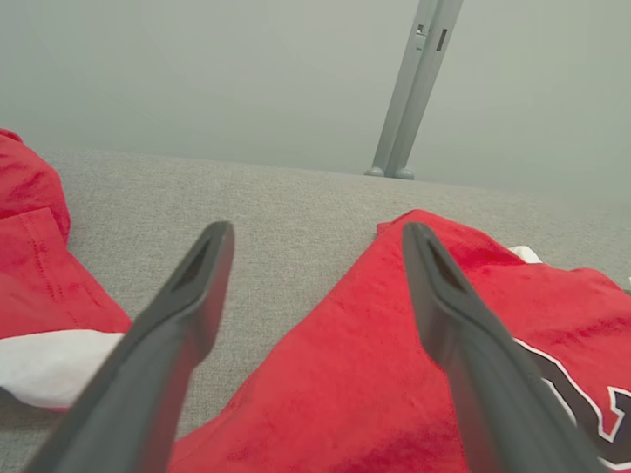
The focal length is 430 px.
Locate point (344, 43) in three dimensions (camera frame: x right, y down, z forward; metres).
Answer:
(0.047, -0.311, 0.666)

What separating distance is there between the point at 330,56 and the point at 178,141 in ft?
0.961

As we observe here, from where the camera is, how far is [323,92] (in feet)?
2.323

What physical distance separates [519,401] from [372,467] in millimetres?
138

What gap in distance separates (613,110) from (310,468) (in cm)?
94.7

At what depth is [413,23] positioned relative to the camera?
0.666 meters

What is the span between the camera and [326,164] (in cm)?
79.0

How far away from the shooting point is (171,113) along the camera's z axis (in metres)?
0.687

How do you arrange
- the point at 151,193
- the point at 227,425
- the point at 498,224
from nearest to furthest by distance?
the point at 227,425 < the point at 151,193 < the point at 498,224

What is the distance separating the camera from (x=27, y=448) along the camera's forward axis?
0.602 feet

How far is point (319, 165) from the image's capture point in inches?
31.06

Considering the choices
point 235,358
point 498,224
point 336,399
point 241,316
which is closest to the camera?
point 336,399

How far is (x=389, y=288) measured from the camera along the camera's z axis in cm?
27.5

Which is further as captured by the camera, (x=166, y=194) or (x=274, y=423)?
(x=166, y=194)

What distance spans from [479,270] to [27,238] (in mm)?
291

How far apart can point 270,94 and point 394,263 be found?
496mm

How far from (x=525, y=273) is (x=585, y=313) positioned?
4.4 cm

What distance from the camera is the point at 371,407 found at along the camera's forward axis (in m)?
0.205

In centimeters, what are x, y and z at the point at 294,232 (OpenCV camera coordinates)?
(-1.7, -0.4, 34.7)

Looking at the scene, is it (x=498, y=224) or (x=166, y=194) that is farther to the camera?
(x=498, y=224)

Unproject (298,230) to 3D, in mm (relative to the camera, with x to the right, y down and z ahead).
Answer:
(-14, -6, 351)

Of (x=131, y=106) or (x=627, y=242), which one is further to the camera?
(x=131, y=106)

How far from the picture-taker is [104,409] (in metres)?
0.061
